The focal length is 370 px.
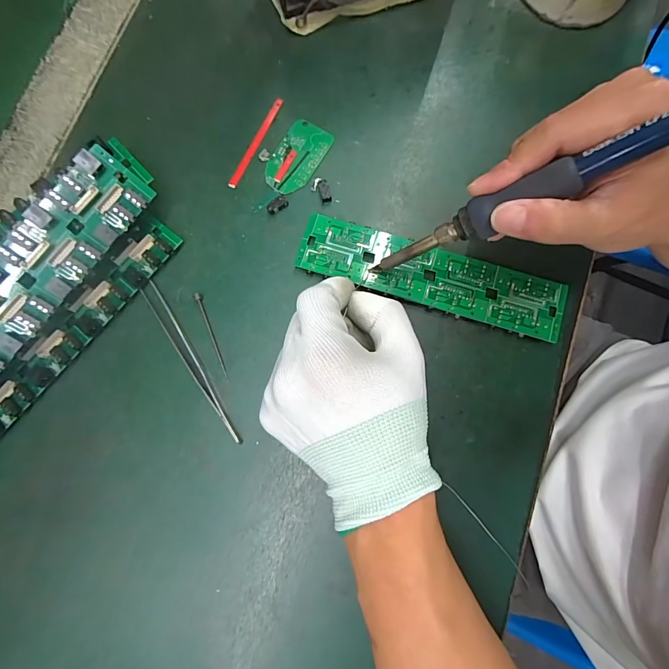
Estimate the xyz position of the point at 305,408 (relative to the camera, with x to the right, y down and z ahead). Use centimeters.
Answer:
(-1.4, 3.6, 17.9)

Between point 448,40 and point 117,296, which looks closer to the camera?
point 117,296

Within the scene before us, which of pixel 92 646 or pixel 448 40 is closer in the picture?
pixel 92 646

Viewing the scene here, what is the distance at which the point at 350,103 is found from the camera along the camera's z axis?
28.7 cm

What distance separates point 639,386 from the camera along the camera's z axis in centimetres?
32.6

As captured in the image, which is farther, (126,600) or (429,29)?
(429,29)

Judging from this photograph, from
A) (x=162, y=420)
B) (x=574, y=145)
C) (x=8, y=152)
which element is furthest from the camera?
(x=8, y=152)

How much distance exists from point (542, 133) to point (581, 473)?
0.29 m

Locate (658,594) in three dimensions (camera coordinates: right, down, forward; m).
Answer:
(0.214, 0.172, 0.243)

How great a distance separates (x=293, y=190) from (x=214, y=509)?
0.23 m

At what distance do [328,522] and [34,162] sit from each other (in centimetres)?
33.4

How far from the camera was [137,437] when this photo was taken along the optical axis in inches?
9.65

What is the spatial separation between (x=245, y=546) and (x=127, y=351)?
0.496ft

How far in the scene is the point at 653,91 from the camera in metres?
0.16

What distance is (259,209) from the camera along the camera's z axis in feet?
0.89

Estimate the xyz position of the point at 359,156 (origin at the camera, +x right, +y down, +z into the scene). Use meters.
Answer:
(0.019, -0.135, 0.279)

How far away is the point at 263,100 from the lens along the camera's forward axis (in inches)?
11.26

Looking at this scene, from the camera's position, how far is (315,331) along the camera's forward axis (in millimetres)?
179

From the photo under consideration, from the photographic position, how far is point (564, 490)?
333mm

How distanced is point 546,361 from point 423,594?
163 millimetres

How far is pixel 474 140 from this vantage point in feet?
0.93

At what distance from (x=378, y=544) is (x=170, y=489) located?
0.14 metres

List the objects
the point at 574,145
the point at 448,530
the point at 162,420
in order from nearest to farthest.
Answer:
the point at 574,145 < the point at 448,530 < the point at 162,420
